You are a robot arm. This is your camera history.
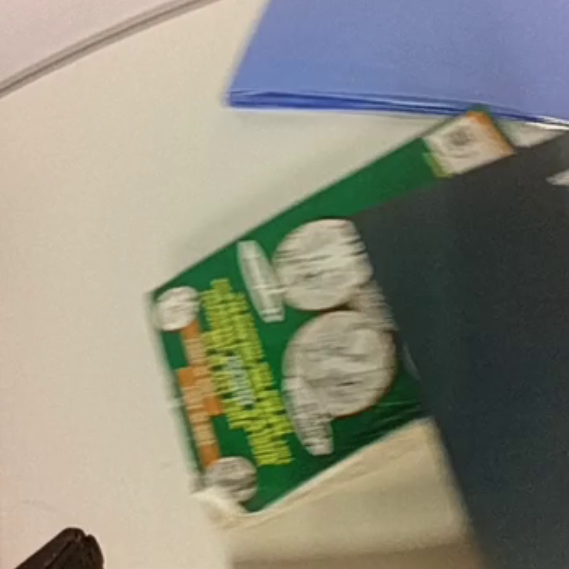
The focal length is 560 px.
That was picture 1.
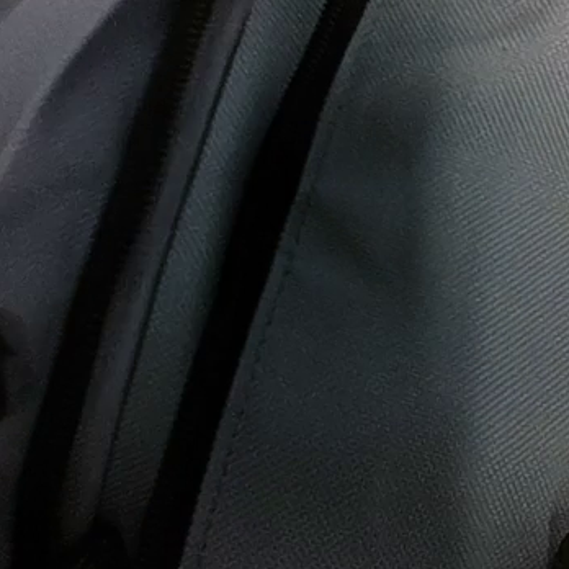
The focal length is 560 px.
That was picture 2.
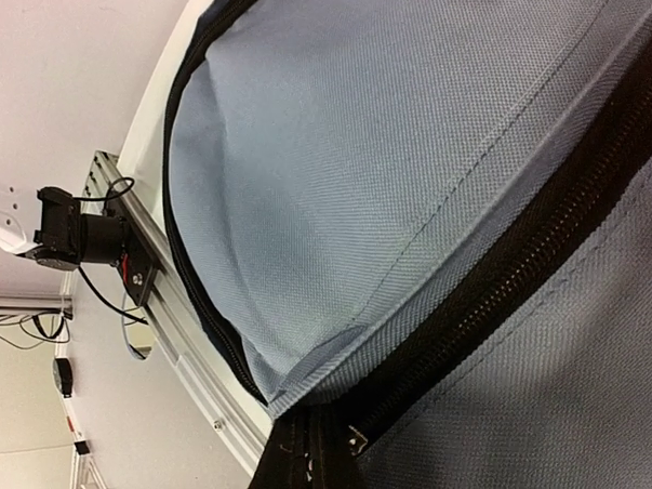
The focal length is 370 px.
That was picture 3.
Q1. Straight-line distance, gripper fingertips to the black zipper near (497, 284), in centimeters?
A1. 6 centimeters

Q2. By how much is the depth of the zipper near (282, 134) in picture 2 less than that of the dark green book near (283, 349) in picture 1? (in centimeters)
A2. 15 centimeters

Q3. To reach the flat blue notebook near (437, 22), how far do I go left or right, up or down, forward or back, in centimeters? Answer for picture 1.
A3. right by 5 centimeters, then up by 9 centimeters, then forward by 29 centimeters

